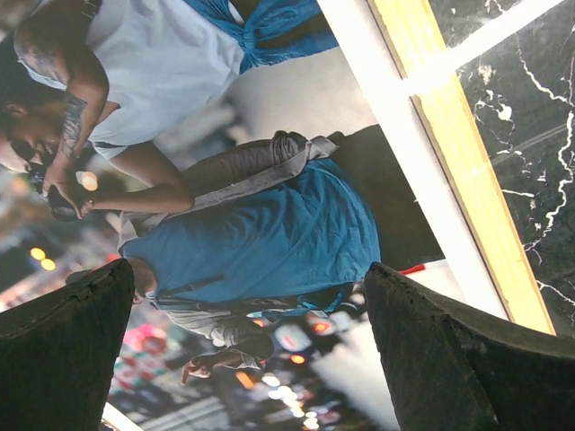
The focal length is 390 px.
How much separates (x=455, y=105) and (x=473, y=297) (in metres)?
0.118

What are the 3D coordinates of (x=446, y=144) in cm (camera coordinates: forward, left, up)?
(18.8, -7.4, 3.3)

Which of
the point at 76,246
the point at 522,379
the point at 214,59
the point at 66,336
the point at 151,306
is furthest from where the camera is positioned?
the point at 151,306

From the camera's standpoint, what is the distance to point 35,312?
8.6 cm

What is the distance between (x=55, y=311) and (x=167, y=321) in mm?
168

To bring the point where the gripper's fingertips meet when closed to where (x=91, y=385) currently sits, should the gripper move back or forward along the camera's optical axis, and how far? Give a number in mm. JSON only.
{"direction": "back", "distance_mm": 43}

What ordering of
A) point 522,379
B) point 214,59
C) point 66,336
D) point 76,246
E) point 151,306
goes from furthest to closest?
point 151,306
point 76,246
point 214,59
point 66,336
point 522,379

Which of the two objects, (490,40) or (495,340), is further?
(490,40)

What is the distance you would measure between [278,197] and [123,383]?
195mm

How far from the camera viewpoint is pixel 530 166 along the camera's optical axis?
0.198 metres

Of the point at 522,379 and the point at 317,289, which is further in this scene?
the point at 317,289

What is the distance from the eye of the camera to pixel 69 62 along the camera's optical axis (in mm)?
164

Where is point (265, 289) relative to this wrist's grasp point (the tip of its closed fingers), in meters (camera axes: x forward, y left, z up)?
(0.085, -0.002, -0.025)

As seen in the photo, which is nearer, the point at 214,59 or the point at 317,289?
the point at 214,59

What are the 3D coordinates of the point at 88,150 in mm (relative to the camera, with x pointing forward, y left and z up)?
(186, 99, 33)

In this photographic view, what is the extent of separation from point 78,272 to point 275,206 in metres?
0.128

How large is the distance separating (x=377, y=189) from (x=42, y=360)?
16.2cm

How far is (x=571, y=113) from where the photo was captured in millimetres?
185

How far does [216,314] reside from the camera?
0.243 metres

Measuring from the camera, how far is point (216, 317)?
244 millimetres

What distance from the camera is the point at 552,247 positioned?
0.223m

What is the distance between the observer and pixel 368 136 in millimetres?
186

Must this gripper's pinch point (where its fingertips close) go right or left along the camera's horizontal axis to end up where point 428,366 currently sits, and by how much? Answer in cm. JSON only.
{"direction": "right", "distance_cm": 5.0}

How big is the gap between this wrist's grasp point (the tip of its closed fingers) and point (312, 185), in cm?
6.7

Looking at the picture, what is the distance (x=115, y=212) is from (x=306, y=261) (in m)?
0.110

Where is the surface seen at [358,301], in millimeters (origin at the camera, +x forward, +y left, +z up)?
(238, -42, -52)

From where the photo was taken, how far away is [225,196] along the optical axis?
201mm
